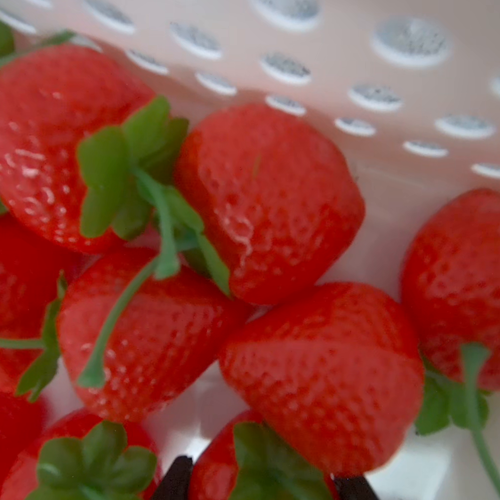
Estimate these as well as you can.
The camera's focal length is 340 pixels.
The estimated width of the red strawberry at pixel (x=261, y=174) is 3.3 cm.
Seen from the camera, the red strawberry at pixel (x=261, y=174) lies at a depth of 6.6 cm.
